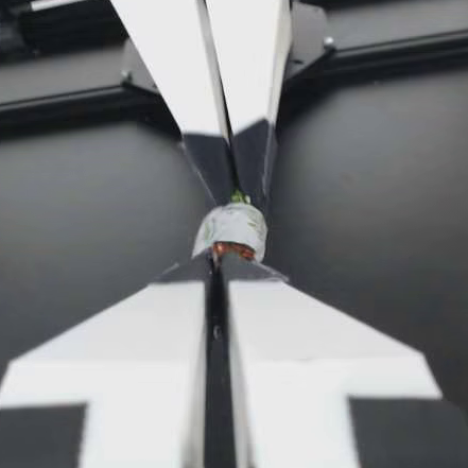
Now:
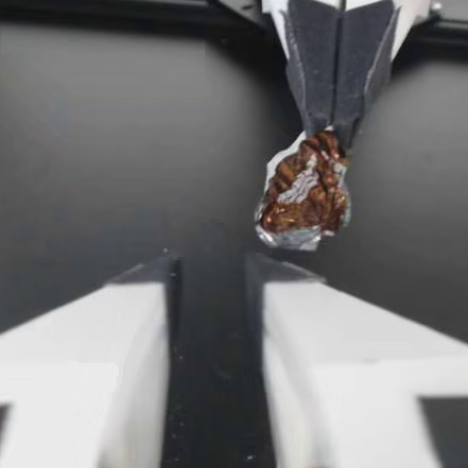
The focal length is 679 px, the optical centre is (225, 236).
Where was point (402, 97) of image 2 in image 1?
[318, 128]
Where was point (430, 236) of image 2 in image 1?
[363, 250]
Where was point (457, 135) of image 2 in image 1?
[373, 151]
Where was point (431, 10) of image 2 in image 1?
[324, 45]
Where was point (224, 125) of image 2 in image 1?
[160, 196]
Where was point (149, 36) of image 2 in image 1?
[79, 130]
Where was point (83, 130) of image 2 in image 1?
[32, 232]
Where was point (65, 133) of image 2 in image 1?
[16, 239]
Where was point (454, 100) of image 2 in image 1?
[365, 119]
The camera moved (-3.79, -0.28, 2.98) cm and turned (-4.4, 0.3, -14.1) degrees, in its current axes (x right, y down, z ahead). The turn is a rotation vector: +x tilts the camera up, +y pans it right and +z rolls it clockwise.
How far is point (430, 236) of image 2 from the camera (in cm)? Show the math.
Same point in image 1: (363, 250)
Lens distortion: small
Corrected for the turn = (363, 250) rotated by (4.4, -0.3, 14.1) degrees = (358, 231)
Shift in x = 358 - 430 = -72 px
Pixels from centre = 358 - 225 = 133 px
Depth = (focal length · move right - pixels from centre · move ahead) / shift = (679 · (-3.79) - 133 · 2.98) / (-72) = (-2573.41 - 396.34) / (-72) = -2969.75 / (-72) = 41.2 cm
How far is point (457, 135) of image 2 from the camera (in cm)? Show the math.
Same point in image 1: (373, 151)
Lens distortion: small
Corrected for the turn = (373, 151) rotated by (4.4, -0.3, 14.1) degrees = (394, 137)
Shift in x = 394 - 457 = -63 px
Pixels from centre = 394 - 225 = 169 px
Depth = (focal length · move right - pixels from centre · move ahead) / shift = (679 · (-3.79) - 169 · 2.98) / (-63) = (-2573.41 - 503.62) / (-63) = -3077.03 / (-63) = 48.8 cm
